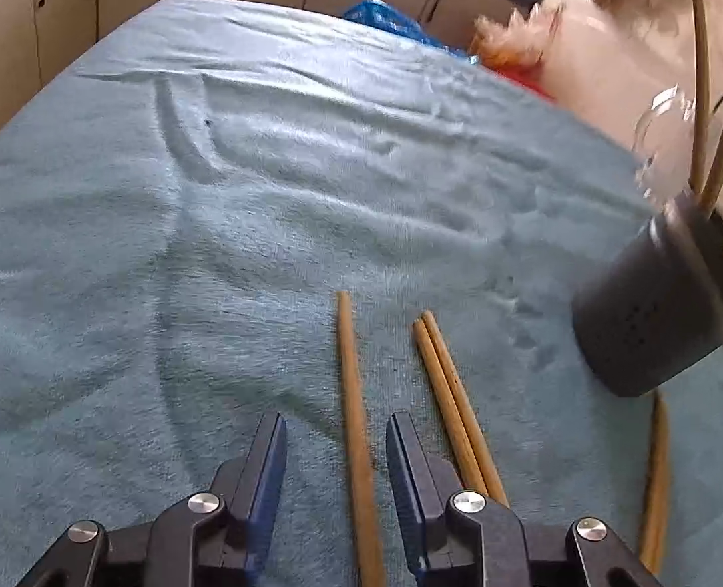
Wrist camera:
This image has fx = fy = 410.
Looking through the camera, the blue-green towelling cloth at (74, 274) is about 13.0 centimeters away.
The distance from the camera to point (175, 400) comes out to 12.0 centimeters.
As far as I can tell, point (583, 327) is 20.0 centimeters from the camera.
From where the picture was taken, point (267, 237) is about 17.1 centimeters away.
In this image, the depth of point (327, 468) is roughly 12.5 centimeters.
